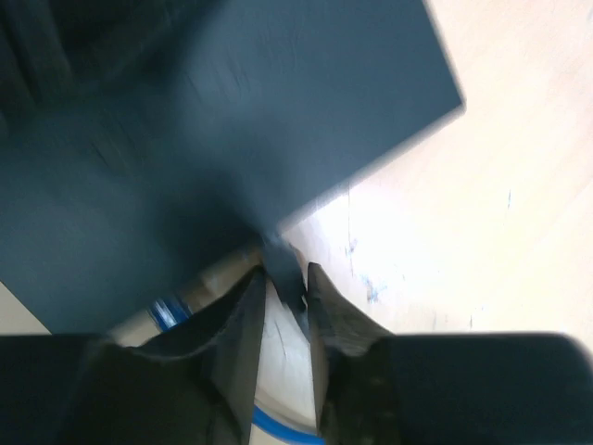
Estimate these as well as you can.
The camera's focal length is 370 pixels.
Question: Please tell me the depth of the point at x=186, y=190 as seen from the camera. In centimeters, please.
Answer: 11.3

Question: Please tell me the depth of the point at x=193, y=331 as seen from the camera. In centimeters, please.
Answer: 8.2

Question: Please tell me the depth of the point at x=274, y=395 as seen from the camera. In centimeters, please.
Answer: 16.6

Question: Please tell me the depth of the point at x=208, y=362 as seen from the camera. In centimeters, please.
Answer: 6.7

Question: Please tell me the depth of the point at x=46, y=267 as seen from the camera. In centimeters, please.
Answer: 11.0

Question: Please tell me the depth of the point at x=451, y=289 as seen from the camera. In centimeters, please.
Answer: 17.7

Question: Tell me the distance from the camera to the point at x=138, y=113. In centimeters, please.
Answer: 10.6

